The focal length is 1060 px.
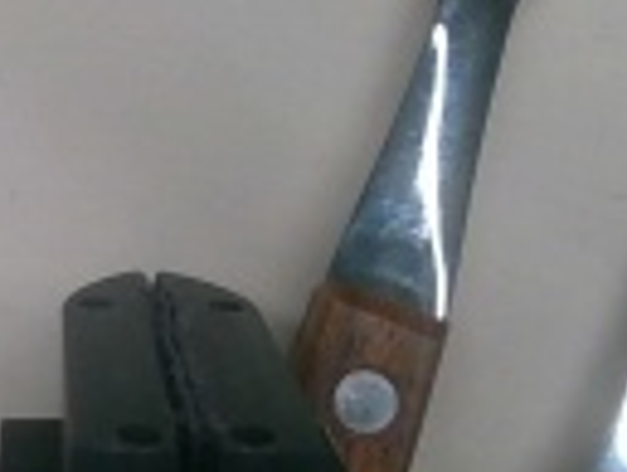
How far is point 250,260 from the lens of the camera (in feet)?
0.375

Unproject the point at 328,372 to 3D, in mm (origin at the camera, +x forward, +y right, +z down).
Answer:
(97, 1, 12)

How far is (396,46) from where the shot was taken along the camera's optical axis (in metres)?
0.122

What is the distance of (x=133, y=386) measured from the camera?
0.261ft

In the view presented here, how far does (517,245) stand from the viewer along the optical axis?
11.9cm

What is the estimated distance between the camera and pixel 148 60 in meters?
0.117

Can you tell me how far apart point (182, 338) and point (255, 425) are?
0.054ft

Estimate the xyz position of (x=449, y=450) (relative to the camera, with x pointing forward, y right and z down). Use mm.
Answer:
(113, 13, 22)

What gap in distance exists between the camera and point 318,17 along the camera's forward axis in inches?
4.79

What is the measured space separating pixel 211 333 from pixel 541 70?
53mm

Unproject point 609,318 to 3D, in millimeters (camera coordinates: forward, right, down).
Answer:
(119, 30, 9)

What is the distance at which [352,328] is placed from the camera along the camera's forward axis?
10.1 centimetres

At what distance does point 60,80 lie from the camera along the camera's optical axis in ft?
0.376

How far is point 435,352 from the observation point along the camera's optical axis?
0.362 ft
